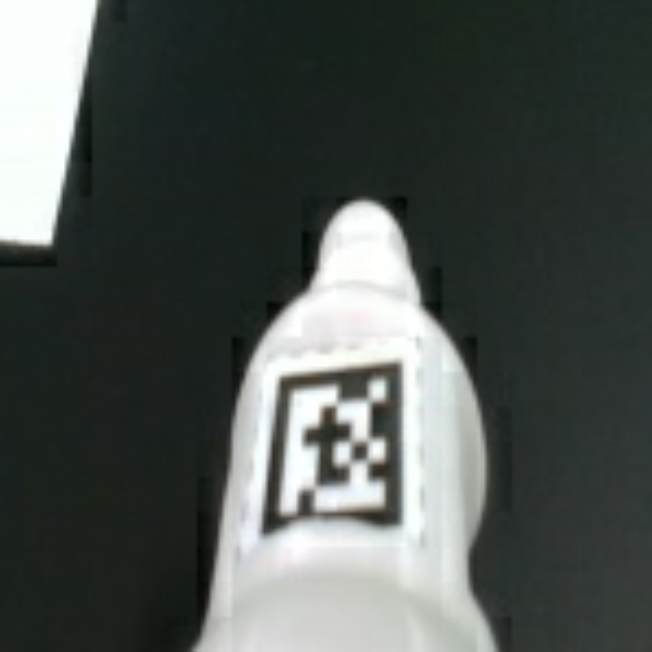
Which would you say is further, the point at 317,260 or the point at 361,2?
the point at 361,2

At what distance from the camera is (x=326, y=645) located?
74 millimetres

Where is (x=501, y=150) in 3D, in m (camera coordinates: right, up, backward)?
(0.051, 0.029, -0.205)

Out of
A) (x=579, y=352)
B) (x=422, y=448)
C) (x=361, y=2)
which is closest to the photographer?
(x=422, y=448)

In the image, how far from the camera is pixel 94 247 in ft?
0.571

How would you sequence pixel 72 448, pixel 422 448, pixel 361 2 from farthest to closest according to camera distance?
pixel 361 2 > pixel 72 448 > pixel 422 448

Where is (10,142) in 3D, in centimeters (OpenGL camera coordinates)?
(-8.5, 2.8, -18.6)

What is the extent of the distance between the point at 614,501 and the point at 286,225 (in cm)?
8.8

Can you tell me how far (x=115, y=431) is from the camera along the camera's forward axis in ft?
0.497

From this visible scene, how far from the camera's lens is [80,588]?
13.5 cm

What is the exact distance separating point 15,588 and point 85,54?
103 mm

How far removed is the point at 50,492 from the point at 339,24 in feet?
0.416

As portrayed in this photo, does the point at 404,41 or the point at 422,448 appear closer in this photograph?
the point at 422,448

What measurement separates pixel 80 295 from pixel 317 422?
3.80 inches

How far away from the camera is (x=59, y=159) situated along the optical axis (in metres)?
0.186

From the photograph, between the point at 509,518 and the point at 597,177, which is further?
the point at 597,177

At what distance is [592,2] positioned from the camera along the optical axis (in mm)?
244

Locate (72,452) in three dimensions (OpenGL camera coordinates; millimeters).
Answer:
(-55, -15, -148)

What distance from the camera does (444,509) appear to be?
0.262ft

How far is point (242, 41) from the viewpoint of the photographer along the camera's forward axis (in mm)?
216

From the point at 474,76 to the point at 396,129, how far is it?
0.032 meters

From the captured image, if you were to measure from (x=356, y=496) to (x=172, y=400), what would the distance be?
8.5 cm

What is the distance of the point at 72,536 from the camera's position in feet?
0.459
